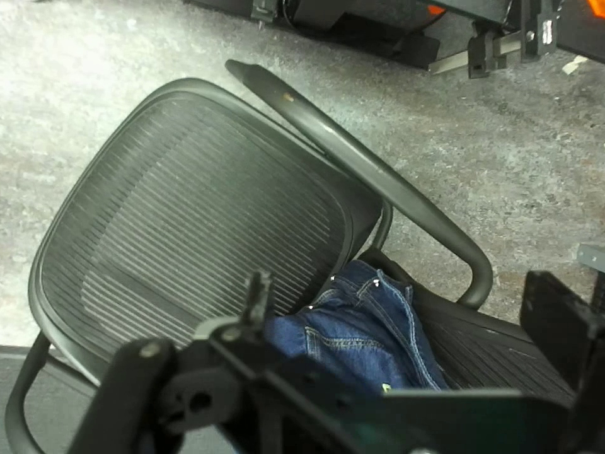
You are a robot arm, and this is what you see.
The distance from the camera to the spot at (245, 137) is 0.716 meters.
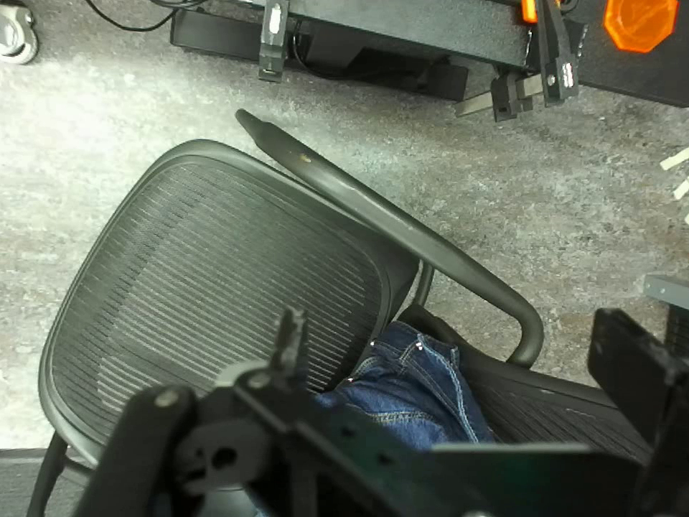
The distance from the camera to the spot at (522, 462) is 0.092 meters.
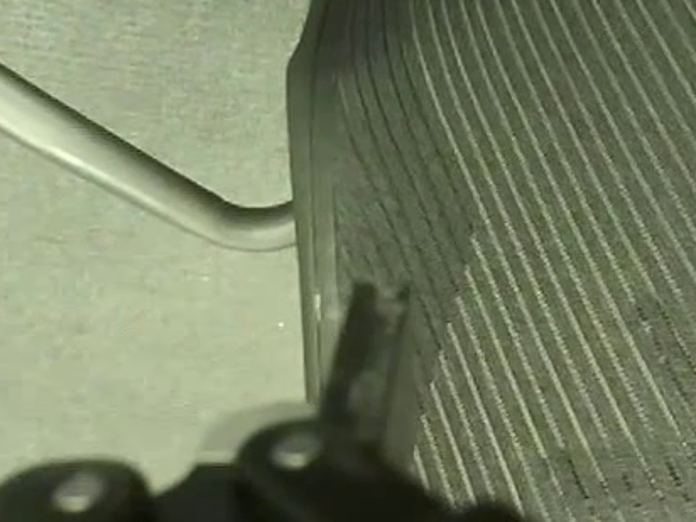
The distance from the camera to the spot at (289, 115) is 0.671 meters.
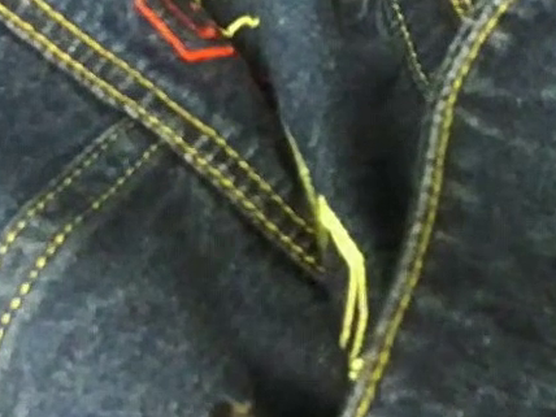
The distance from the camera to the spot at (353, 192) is 0.197 meters.
